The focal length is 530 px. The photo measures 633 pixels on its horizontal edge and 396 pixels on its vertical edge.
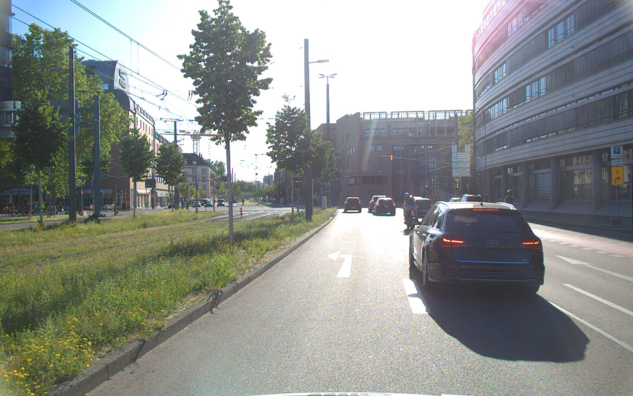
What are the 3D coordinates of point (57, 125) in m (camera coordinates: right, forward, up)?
(-13.21, 26.60, 3.30)

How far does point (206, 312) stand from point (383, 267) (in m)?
5.77

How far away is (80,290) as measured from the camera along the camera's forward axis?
8667 mm

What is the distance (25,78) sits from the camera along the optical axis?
2294 inches

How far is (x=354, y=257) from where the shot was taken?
13.6 m

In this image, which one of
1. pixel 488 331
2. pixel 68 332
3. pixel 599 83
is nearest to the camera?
pixel 68 332

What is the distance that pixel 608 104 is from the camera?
3352 centimetres

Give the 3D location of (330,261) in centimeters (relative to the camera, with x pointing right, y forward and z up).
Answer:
(21, 1282, -154)

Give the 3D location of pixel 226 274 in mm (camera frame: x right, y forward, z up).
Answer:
(-1548, 8668, -1231)

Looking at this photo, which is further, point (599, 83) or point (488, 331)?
point (599, 83)

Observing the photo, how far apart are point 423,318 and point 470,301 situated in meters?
1.28

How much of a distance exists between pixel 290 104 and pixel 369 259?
1378cm

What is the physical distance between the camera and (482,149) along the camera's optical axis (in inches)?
2399

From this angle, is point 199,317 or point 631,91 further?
point 631,91

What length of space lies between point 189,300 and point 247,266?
11.2 ft

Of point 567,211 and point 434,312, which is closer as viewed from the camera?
point 434,312

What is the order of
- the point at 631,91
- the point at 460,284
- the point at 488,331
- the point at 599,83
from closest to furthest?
the point at 488,331, the point at 460,284, the point at 631,91, the point at 599,83

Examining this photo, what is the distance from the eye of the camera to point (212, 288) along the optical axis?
8.06 metres

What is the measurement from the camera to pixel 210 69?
12.9 meters

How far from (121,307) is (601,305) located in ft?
21.9

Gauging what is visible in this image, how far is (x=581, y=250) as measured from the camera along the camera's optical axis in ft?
52.0

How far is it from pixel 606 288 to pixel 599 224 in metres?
21.5

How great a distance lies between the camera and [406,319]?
6861 millimetres
